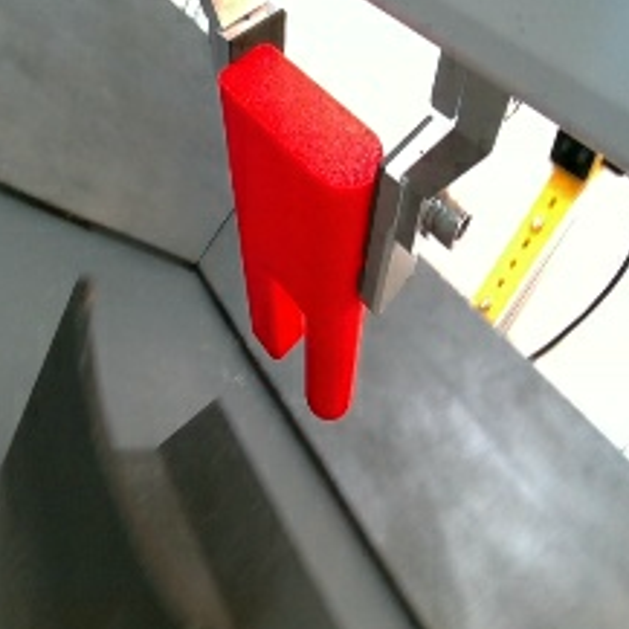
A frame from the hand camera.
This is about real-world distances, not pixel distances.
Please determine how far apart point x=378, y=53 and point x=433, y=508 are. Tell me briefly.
Just about 0.517 meters.
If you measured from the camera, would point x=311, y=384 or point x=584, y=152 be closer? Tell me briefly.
It looks like point x=311, y=384 is nearer.
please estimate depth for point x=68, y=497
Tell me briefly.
It's roughly 0.154 meters from the lens.
